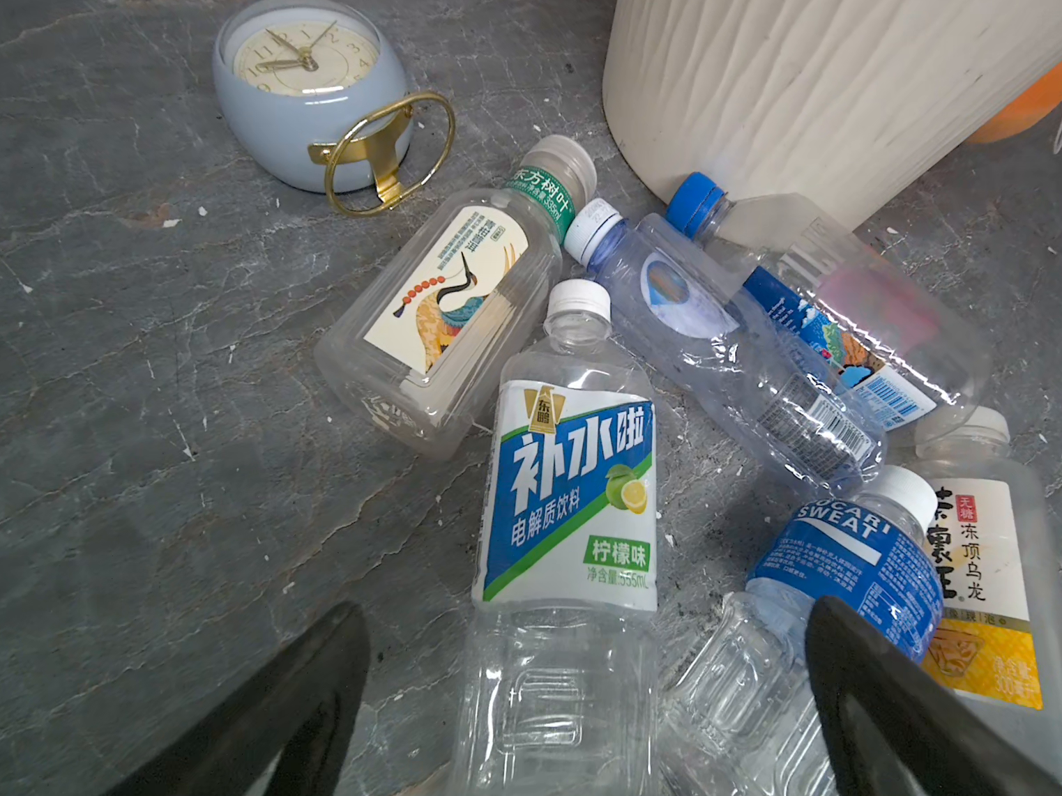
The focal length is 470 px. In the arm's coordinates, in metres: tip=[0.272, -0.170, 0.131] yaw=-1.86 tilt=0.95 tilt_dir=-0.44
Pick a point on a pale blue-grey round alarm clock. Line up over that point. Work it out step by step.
Pale blue-grey round alarm clock: at (312, 92)
Going straight down, the gripper lands at: (549, 630)
Gap right in the image ≈ -0.116 m
Gap up in the image ≈ 0.207 m
Image right, in the arm's axes = (cos(yaw), sin(yaw)) = (cos(-1.86), sin(-1.86)) = (-0.285, -0.958)
Image up, in the arm's axes = (-sin(yaw), cos(yaw)) = (0.958, -0.285)
Move = gap right × image right + gap up × image up = -0.116 × (-0.285, -0.958) + 0.207 × (0.958, -0.285) = (0.231, 0.052) m
New position = tip + move = (0.272, -0.170) + (0.231, 0.052) = (0.503, -0.118) m
Distance to move = √(0.231² + 0.052²) = 0.237 m
Already lined up (within 0.02 m)? 0.237 ≥ 0.02, so no
